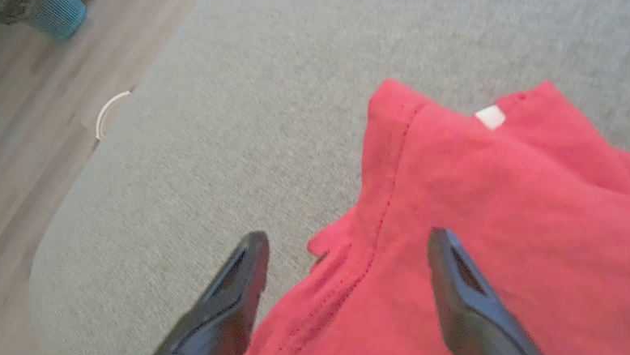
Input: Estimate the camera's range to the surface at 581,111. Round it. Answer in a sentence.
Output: Looking through the camera, the surface at 581,111 is about 15 cm away.
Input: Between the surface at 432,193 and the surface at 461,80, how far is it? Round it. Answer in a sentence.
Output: Measured point to point, the surface at 461,80 and the surface at 432,193 are 6 cm apart.
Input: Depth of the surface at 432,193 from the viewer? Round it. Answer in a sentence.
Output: The surface at 432,193 appears at a camera distance of 17 cm.
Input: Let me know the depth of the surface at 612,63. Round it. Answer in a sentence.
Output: The range from the camera to the surface at 612,63 is 15 cm.
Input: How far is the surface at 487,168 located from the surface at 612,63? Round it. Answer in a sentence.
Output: The estimated distance from the surface at 612,63 to the surface at 487,168 is 6 cm.
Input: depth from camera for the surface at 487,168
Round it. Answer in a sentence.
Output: The surface at 487,168 has a depth from the camera of 16 cm.
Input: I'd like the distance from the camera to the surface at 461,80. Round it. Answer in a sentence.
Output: The surface at 461,80 has a depth from the camera of 19 cm.
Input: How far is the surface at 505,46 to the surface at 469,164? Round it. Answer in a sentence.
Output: Measured in 3D, the distance from the surface at 505,46 to the surface at 469,164 is 6 cm.
